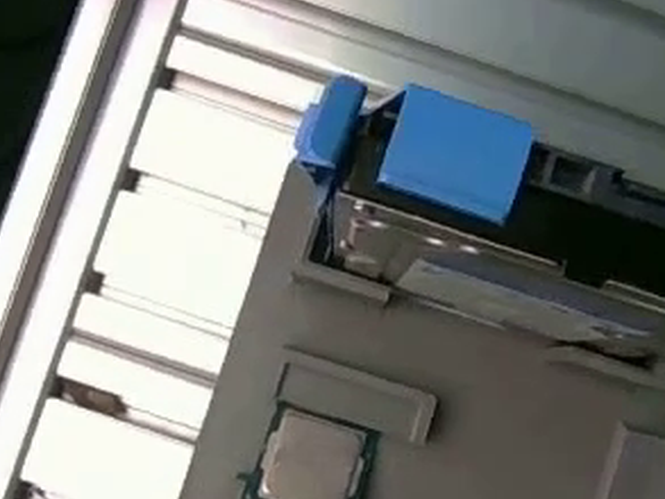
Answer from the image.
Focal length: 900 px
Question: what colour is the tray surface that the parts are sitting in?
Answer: the tray surface is grey.

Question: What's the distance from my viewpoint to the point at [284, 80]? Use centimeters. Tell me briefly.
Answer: It's about 33.7 cm away.

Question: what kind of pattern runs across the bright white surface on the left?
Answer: it has parallel grooves running across it, splitting it into strips.

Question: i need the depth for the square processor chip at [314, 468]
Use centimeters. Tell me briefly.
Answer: Roughly 30.5 cm from the viewpoint.

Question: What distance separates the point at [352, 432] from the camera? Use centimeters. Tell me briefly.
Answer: The depth is 31.0 cm.

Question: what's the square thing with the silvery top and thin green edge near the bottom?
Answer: a computer processor chip

